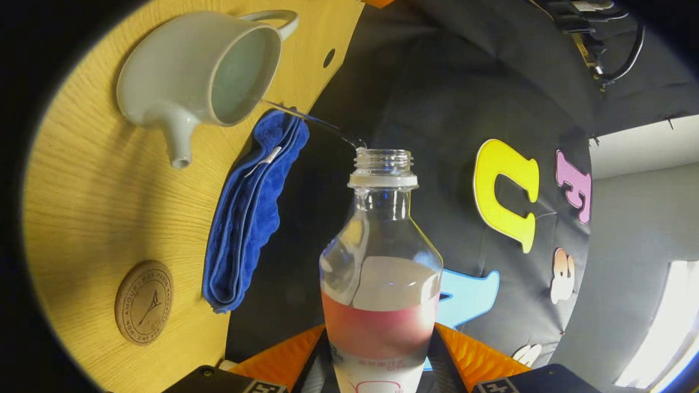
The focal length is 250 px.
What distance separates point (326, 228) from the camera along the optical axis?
19.76 inches

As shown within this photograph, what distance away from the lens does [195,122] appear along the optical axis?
83mm

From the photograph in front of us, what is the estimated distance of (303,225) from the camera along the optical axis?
0.496 m

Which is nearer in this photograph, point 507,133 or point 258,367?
point 258,367

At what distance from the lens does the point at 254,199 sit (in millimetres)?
292

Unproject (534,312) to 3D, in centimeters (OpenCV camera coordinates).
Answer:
(64.5, 45.0, 56.7)

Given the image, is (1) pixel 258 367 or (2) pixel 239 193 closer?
(1) pixel 258 367

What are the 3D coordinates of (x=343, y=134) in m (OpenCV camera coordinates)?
(-0.017, -0.168, 0.562)

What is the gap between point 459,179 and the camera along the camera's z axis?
1.954ft

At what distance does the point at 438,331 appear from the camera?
0.349 feet

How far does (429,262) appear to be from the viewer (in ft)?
0.305

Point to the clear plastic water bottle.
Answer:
(381, 297)

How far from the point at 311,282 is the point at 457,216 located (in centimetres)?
39.9

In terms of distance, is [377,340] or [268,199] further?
[268,199]

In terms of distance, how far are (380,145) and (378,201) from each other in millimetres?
505

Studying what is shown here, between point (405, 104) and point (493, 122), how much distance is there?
325mm

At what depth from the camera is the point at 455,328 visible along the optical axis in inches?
19.37

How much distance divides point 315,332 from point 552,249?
0.945 m
